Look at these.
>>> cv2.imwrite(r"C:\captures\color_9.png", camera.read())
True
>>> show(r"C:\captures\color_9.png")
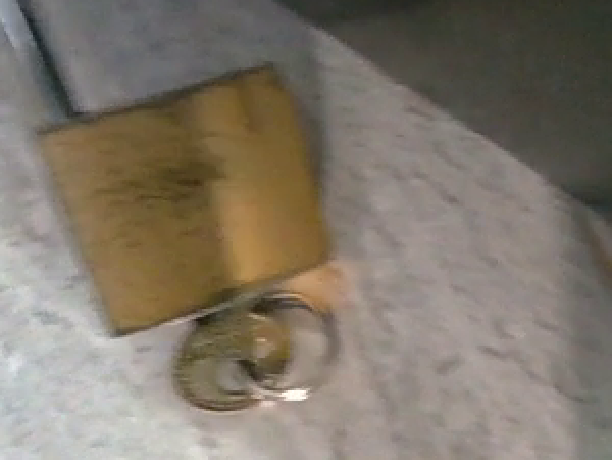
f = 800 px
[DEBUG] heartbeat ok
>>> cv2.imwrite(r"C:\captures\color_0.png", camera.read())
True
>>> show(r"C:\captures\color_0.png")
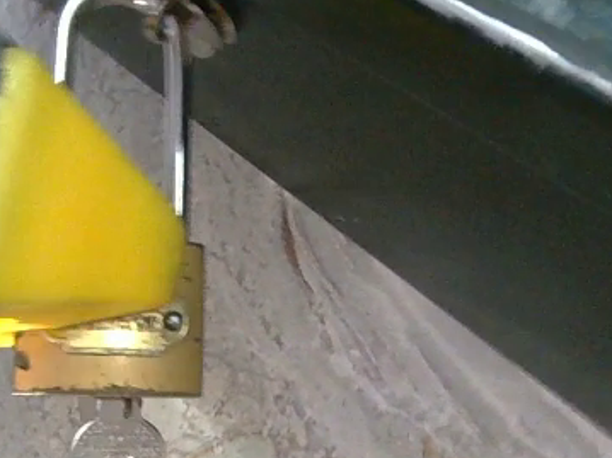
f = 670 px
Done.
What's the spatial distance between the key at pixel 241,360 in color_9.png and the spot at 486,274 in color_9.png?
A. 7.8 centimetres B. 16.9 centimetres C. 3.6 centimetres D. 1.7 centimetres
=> C.
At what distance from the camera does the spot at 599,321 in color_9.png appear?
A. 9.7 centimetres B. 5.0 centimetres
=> A.
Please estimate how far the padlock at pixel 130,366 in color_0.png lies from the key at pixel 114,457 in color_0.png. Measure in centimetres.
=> 1.5 centimetres
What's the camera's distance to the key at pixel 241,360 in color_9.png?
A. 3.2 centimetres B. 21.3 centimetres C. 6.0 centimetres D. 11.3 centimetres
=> D.
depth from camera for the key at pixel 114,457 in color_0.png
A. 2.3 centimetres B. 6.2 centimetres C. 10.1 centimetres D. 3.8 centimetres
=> C.
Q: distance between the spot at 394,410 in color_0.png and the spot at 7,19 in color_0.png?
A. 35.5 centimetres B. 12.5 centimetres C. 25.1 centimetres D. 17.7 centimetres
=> D.
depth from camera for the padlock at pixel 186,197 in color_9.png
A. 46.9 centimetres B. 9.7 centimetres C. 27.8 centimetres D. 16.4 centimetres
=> B.
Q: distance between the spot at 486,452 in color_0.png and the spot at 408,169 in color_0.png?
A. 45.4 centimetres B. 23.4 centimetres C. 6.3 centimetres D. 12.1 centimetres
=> C.
